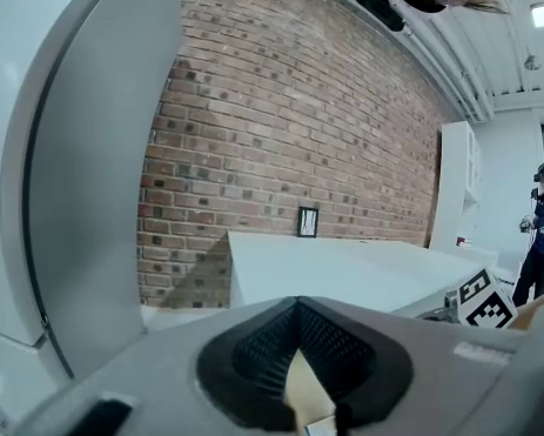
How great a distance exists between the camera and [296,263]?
533 millimetres

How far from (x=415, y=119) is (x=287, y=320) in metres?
1.789

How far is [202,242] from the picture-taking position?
2.464 ft

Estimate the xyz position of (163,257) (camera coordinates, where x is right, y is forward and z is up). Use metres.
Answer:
(-0.467, 0.708, -0.173)

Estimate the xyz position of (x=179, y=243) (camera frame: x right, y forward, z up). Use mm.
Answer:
(-398, 721, -112)

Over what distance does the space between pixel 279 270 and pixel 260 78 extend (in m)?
0.837

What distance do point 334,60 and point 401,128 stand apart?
2.351 feet

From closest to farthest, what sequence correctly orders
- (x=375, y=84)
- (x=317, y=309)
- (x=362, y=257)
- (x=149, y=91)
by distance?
(x=317, y=309) < (x=149, y=91) < (x=362, y=257) < (x=375, y=84)

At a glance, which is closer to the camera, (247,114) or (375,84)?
(247,114)

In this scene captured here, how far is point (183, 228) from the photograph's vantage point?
28.27 inches

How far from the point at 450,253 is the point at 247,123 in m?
1.842

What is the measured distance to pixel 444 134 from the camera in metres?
1.140

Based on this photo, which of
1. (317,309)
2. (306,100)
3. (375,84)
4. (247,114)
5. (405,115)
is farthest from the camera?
(405,115)

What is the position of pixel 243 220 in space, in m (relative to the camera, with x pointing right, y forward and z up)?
(-0.127, 0.793, -0.011)

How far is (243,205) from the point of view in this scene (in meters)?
0.782

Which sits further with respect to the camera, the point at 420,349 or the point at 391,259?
the point at 391,259

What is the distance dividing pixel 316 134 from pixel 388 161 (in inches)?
23.92

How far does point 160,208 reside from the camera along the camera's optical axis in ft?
2.218

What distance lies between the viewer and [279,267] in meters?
0.490

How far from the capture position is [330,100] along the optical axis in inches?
32.45

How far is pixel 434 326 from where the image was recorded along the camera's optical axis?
49 mm

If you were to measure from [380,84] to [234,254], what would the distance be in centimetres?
142.1

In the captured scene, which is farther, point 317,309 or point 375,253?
point 375,253
